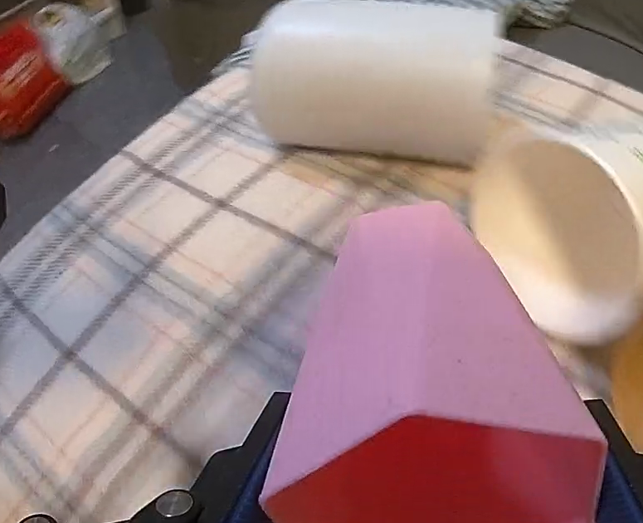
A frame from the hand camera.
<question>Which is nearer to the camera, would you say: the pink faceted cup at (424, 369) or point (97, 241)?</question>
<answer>The pink faceted cup at (424, 369)</answer>
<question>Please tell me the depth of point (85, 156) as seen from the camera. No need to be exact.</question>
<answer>112 cm</answer>
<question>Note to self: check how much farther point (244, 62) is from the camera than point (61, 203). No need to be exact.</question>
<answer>6 cm</answer>
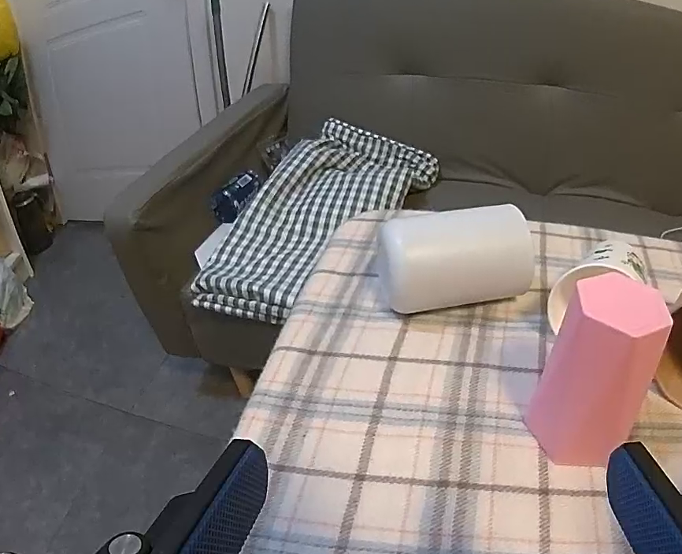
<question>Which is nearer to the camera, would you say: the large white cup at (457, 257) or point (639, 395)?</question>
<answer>Point (639, 395)</answer>
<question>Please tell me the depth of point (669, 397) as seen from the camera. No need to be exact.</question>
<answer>25 cm</answer>
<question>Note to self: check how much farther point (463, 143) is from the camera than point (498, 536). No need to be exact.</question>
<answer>76 cm</answer>
